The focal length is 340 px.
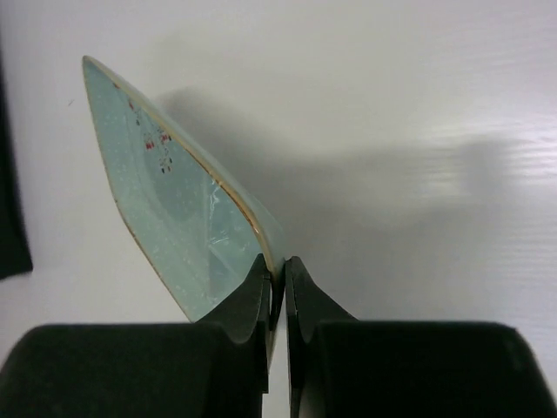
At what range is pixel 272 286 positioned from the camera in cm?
12.4

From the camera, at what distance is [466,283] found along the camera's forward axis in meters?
0.20

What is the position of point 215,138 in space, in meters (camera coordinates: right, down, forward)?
(-0.058, -0.063, 0.289)

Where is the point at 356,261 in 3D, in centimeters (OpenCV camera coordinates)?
(5.0, 3.4, 23.9)

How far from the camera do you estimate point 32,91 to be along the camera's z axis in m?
0.42

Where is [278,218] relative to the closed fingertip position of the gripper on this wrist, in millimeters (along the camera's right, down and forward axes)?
(-2, -18, 118)

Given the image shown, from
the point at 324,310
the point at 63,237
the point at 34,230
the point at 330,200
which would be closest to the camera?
the point at 324,310

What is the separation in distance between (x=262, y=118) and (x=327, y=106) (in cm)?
5.4

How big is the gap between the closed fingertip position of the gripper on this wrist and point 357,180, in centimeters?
10.6

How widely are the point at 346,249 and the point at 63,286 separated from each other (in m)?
0.39

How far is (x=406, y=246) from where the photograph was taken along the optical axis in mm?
218

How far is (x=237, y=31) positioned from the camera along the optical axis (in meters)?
0.27

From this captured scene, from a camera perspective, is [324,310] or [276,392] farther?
[276,392]

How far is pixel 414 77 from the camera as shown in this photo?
205 mm

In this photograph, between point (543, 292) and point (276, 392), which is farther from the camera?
point (276, 392)

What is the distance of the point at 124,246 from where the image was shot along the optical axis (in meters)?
0.36

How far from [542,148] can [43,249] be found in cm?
53.4

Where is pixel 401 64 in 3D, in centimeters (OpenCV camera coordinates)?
(7.2, -9.2, 21.0)

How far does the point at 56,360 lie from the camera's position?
1.25 inches

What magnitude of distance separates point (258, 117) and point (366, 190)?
0.336 feet

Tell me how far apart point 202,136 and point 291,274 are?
21.1 centimetres

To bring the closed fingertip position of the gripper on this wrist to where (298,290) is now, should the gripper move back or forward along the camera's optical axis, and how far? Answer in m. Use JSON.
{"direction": "back", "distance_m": 0.046}

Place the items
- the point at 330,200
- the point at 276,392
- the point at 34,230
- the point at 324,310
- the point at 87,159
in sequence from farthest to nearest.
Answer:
the point at 34,230 > the point at 87,159 > the point at 276,392 > the point at 330,200 > the point at 324,310

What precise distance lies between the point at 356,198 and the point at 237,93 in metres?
0.13

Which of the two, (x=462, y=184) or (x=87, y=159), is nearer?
(x=462, y=184)

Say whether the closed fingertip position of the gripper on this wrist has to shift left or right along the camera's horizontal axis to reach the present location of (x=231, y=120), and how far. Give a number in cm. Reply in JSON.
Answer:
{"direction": "left", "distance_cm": 4.1}

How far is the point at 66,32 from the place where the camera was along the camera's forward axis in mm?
375
